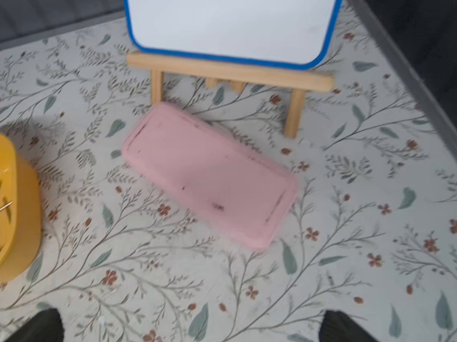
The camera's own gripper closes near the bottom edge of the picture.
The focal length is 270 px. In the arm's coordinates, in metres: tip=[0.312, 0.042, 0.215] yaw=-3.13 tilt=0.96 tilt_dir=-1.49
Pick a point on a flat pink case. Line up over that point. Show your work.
Flat pink case: pixel (208, 178)
Spot straight below the gripper: (213, 326)
Offset right in the image: about -0.001 m
Offset up in the image: about 0.137 m
Image right, in the arm's axes = (cos(yaw), sin(yaw)) = (cos(-3.13), sin(-3.13)) = (-1.000, -0.012)
Image up, in the arm's axes = (-sin(yaw), cos(yaw)) = (0.012, -1.000)
Move = offset right * image right + offset up * image up = -0.001 * (-1.000, -0.012) + 0.137 * (0.012, -1.000) = (0.003, -0.137) m
Target = tip + move = (0.312, 0.042) + (0.003, -0.137) = (0.315, -0.095) m
Length of the move = sqrt(0.003^2 + (-0.137)^2) = 0.137 m
Lined up to begin with (within 0.02 m)? 0.137 >= 0.02, so no
